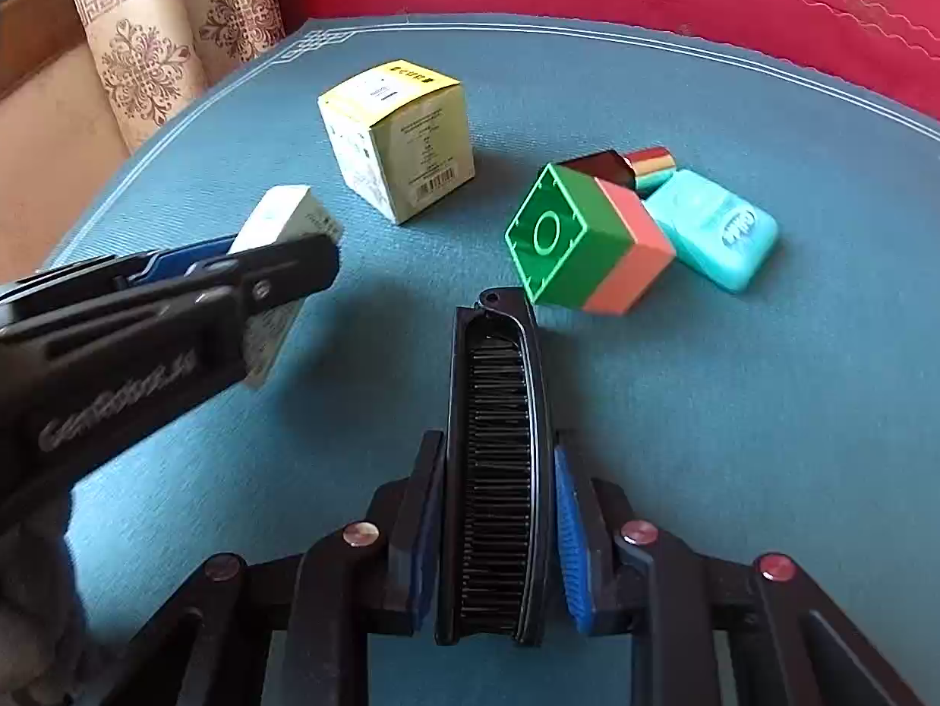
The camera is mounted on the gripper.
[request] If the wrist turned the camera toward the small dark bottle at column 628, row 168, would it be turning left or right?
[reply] right
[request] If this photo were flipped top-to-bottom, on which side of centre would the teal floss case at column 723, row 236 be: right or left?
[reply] right
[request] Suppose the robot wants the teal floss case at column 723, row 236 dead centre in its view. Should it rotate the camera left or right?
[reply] right
